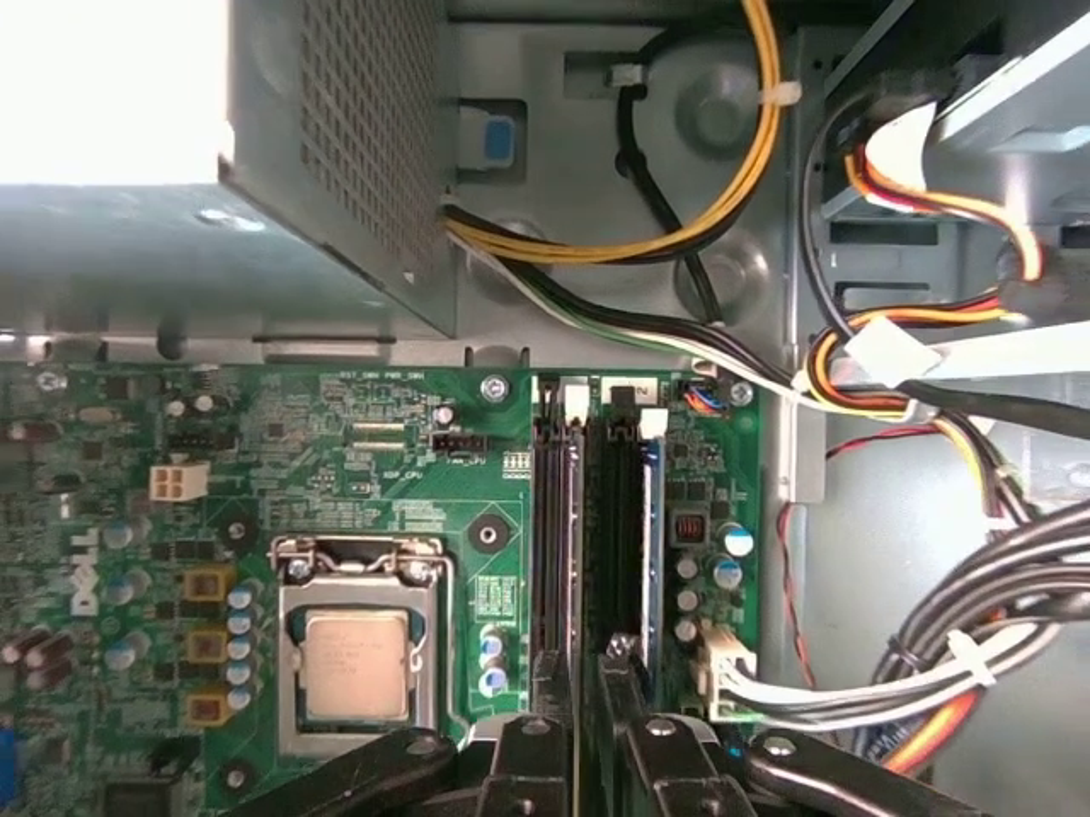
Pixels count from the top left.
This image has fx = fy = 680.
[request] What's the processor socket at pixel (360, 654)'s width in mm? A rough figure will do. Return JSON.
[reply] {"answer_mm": 31}
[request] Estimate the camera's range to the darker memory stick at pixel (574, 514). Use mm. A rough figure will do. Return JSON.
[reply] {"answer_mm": 175}
